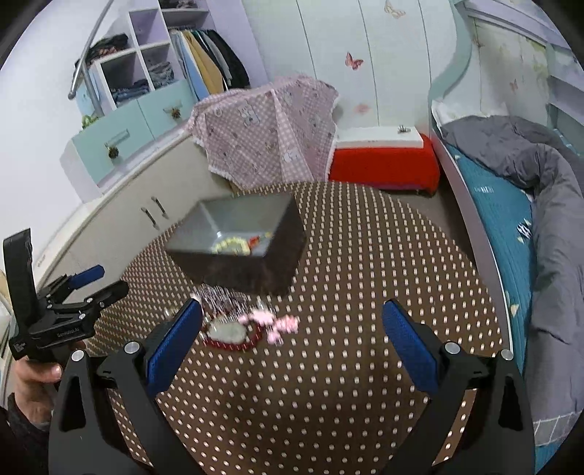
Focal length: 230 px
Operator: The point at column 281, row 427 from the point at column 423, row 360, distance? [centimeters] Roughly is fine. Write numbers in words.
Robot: Fourteen centimetres
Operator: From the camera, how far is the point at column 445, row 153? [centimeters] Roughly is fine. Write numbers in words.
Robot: Ninety-six centimetres
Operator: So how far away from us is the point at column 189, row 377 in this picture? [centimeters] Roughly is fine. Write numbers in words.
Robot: Eighteen centimetres
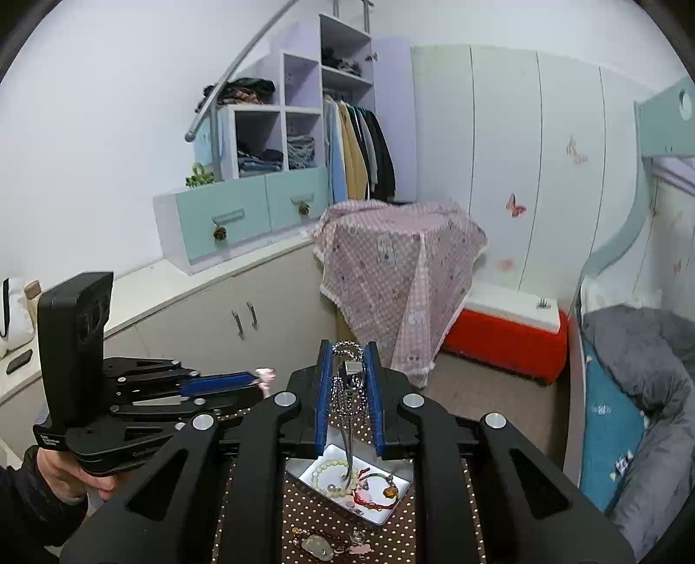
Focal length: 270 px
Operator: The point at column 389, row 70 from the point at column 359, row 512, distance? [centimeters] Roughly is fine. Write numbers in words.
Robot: One hundred eighty-seven centimetres
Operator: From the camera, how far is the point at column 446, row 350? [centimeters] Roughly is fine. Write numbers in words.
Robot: One hundred fifty-three centimetres
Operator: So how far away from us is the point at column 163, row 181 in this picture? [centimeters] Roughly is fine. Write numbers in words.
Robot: Ninety-four centimetres
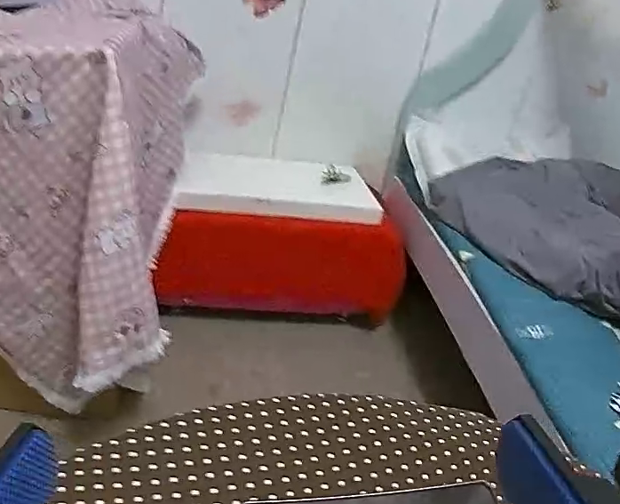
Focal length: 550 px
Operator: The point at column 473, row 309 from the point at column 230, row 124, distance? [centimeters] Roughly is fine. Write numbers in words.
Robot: Ninety centimetres
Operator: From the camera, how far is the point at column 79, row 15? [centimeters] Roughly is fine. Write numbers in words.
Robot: One hundred seven centimetres
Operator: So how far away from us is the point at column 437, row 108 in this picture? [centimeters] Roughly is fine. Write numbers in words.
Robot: One hundred sixty-six centimetres
